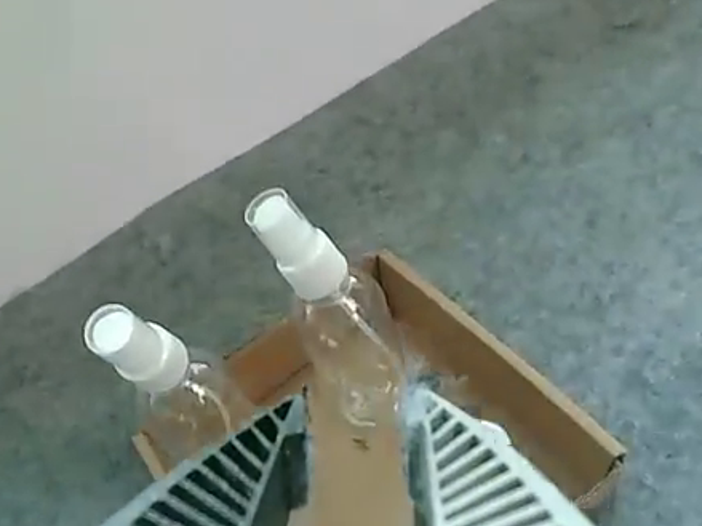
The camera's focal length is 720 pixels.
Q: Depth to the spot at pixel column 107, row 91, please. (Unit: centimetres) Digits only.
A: 42.4
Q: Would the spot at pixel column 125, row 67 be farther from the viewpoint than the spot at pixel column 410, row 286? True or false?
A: True.
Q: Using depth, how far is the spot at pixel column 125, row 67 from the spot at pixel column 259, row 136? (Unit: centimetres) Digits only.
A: 10.9
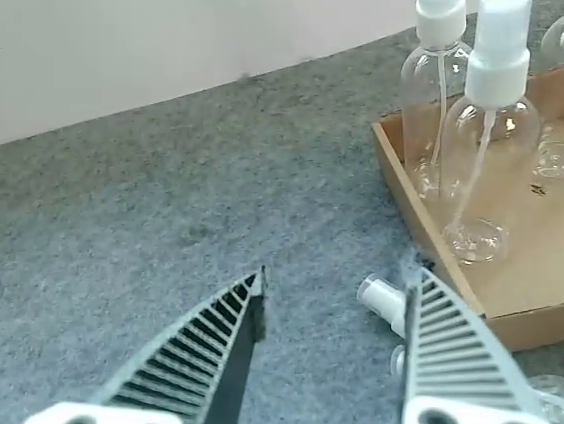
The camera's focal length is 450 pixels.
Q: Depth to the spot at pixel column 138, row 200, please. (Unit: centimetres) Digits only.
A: 36.4
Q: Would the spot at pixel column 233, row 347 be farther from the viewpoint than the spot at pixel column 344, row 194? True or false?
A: False.
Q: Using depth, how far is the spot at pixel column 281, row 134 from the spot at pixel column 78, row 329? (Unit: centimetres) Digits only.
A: 21.1
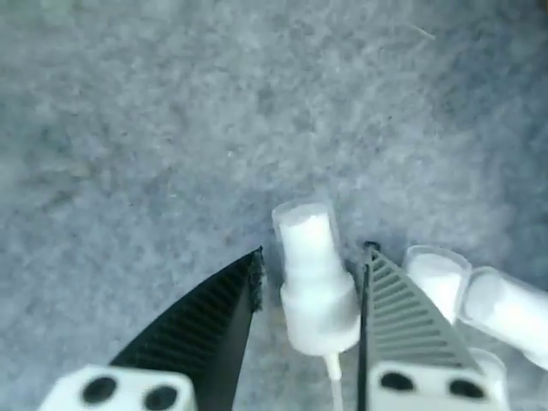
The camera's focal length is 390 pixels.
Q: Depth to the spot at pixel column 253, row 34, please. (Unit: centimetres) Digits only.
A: 9.7
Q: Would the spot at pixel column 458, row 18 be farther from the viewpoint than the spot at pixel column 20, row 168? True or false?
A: False.
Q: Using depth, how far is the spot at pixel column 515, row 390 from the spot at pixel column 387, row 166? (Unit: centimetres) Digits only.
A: 9.0
